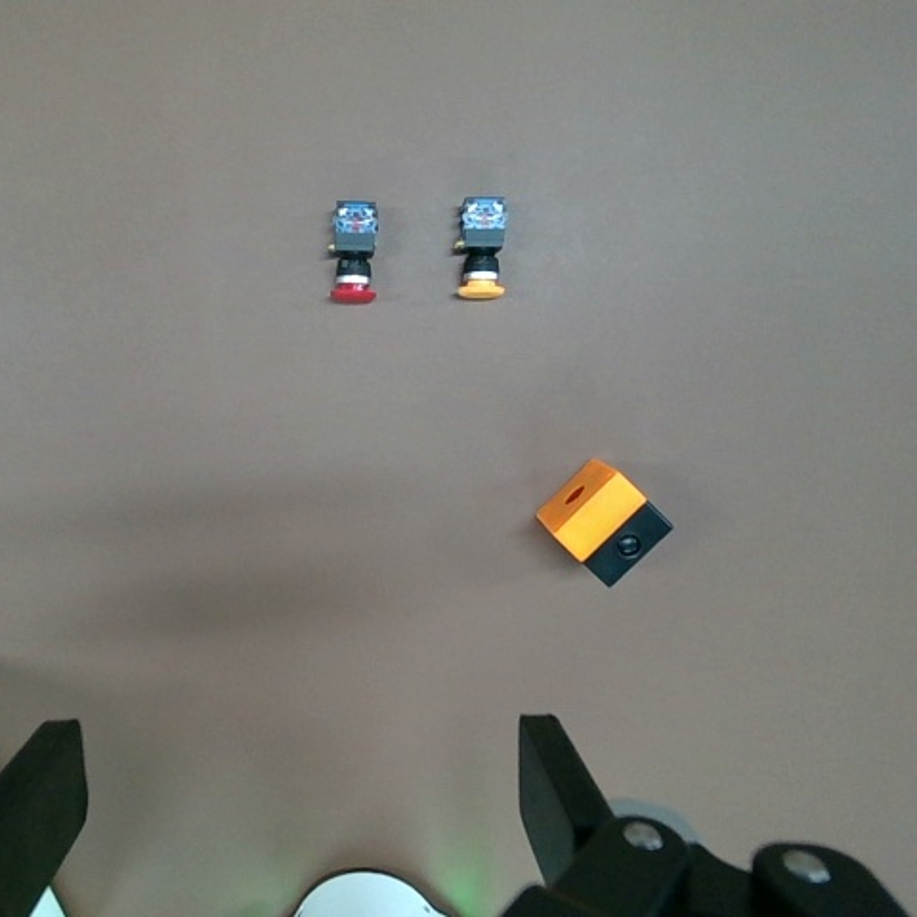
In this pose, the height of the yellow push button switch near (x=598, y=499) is 3.0 inches.
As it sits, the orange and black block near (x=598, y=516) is 3.0 inches tall.
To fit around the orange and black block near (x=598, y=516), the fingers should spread 3.5 inches.
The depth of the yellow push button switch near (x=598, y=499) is 22.9 inches.
